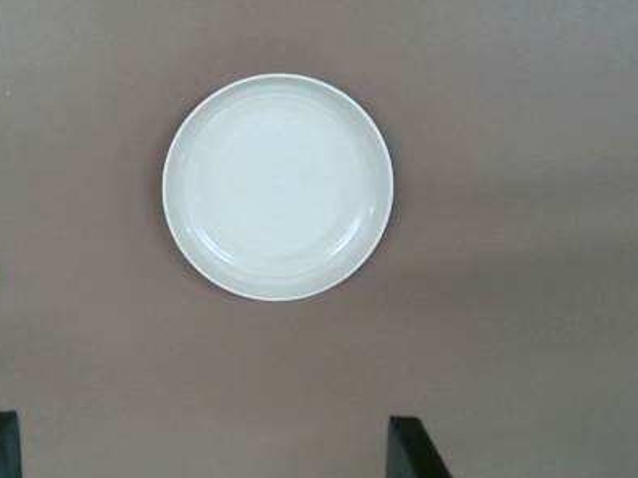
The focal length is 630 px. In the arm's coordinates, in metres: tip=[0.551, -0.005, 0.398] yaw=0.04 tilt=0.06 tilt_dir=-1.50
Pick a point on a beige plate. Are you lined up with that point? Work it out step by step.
Beige plate: pixel (279, 187)
Where the gripper would land: (232, 192)
Gap right in the image ≈ 0.041 m
Gap up in the image ≈ 0.003 m
Image right, in the arm's axes = (cos(yaw), sin(yaw)) = (cos(0.04), sin(0.04)) = (0.999, 0.040)
Image up, in the arm's axes = (-sin(yaw), cos(yaw)) = (-0.040, 0.999)
Move = gap right × image right + gap up × image up = 0.041 × (0.999, 0.040) + 0.003 × (-0.040, 0.999) = (0.041, 0.005) m
Target = tip + move = (0.551, -0.005) + (0.041, 0.005) = (0.592, 0.000) m
Distance to move = √(0.041² + 0.005²) = 0.041 m
Lined up (within 0.02 m)? 0.041 ≥ 0.02, so no
